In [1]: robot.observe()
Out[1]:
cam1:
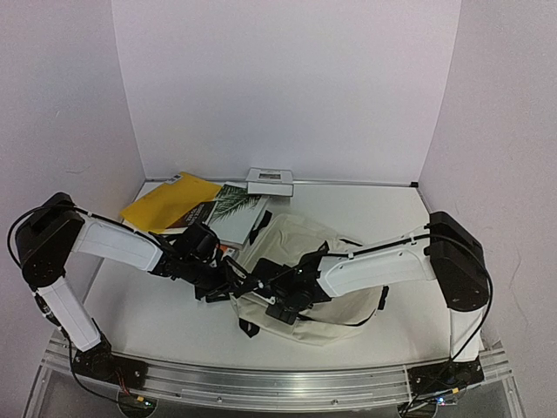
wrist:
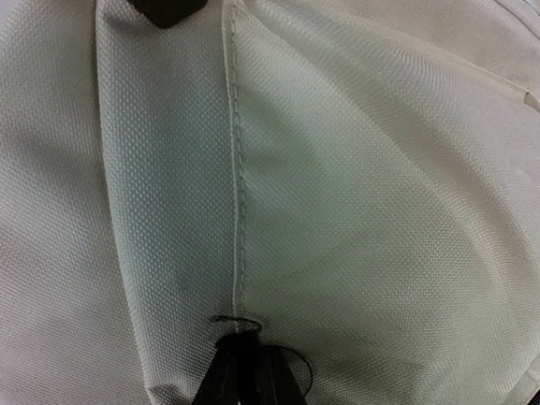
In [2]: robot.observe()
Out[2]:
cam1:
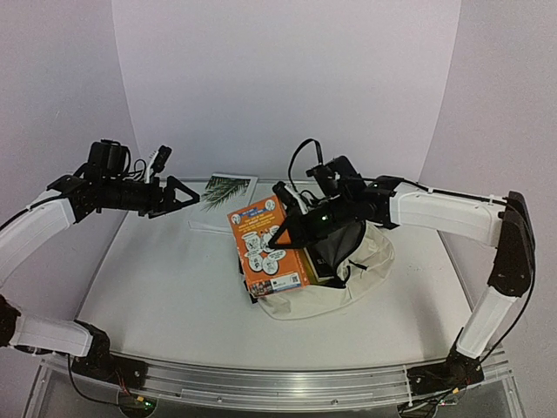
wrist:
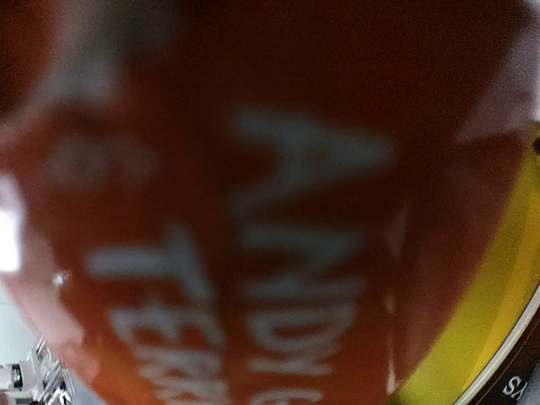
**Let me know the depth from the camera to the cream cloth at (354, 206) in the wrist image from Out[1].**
91 millimetres

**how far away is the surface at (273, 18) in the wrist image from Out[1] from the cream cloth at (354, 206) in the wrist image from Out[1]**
58 millimetres

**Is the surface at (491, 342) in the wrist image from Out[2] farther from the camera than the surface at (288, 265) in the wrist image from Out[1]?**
Yes

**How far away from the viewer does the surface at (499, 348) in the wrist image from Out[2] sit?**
136 millimetres

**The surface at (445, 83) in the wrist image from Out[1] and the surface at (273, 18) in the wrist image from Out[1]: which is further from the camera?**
The surface at (445, 83) in the wrist image from Out[1]

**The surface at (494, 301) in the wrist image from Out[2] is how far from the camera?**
150 millimetres

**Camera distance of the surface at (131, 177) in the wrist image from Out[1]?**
71 millimetres

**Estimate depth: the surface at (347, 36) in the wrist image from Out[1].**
86 millimetres

